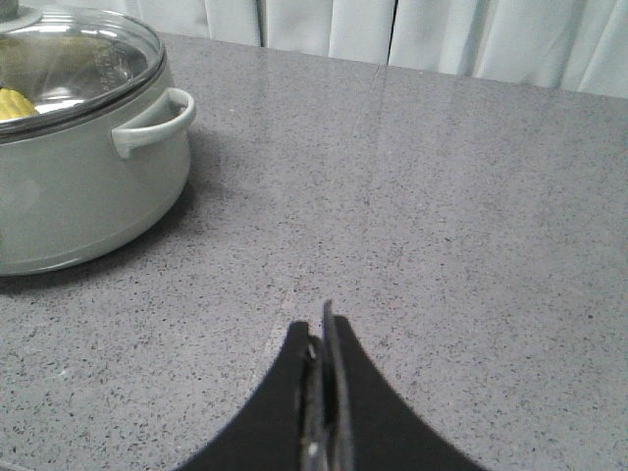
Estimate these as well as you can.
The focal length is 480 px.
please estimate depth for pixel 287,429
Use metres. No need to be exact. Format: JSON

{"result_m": 0.07}

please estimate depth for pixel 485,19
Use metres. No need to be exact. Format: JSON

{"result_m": 0.66}

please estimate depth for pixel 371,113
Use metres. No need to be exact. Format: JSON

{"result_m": 0.62}

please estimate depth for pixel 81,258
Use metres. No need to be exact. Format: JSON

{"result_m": 0.38}

